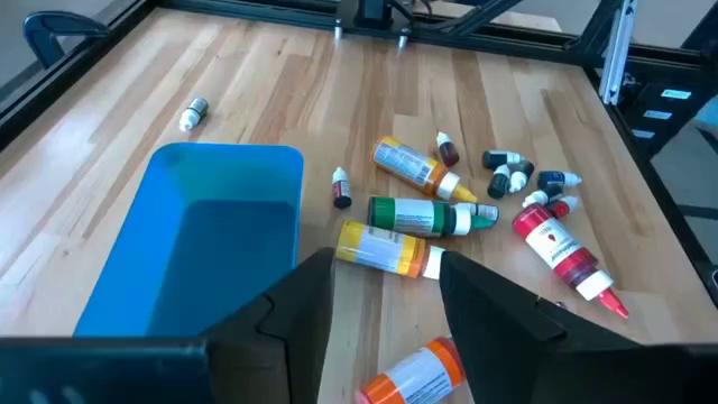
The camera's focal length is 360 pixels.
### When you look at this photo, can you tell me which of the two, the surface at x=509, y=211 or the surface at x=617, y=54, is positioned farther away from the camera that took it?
The surface at x=617, y=54

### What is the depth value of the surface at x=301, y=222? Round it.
~35 centimetres

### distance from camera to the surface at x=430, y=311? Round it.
~31 centimetres

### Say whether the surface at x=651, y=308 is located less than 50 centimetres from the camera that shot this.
Yes

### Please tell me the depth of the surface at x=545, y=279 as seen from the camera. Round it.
~34 centimetres

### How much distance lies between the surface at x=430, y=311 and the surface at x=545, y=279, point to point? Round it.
~12 centimetres

